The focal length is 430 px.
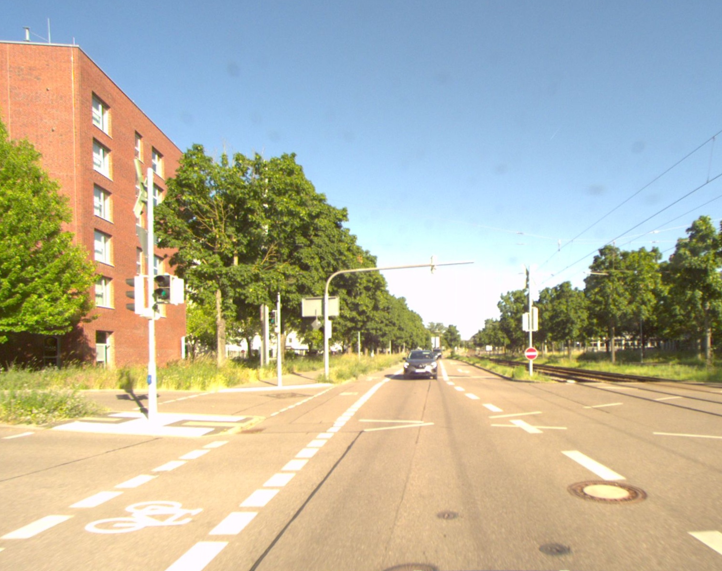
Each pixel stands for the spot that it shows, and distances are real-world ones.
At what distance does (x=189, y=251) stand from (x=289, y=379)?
749cm

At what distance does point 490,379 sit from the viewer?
2213cm

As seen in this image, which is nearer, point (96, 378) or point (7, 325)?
point (96, 378)

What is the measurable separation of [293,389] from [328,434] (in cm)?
949

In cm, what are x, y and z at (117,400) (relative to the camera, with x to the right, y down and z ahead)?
(-731, 360, 1406)

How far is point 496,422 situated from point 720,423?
469cm

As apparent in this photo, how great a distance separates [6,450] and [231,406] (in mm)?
5680

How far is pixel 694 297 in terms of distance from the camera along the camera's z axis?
764 inches

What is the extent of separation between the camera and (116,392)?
15438 mm

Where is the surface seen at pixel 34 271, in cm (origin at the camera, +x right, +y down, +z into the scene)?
(-1432, -35, 2204)

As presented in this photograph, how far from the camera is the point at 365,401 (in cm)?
1385

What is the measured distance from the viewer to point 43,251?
22.5m

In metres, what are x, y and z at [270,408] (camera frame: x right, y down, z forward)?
(-2.56, 3.64, 12.85)

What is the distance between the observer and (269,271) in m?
22.3

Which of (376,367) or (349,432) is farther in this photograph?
(376,367)

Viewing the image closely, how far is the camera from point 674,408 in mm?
10274

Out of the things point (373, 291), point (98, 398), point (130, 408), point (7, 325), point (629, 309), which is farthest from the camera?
point (373, 291)

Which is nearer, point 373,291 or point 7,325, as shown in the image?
point 7,325

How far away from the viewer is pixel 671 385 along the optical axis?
54.9 ft

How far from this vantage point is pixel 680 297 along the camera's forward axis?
21.0 m

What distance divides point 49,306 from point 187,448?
17.4 m

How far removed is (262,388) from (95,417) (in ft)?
25.5

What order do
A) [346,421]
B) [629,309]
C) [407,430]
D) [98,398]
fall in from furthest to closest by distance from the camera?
[629,309]
[98,398]
[346,421]
[407,430]
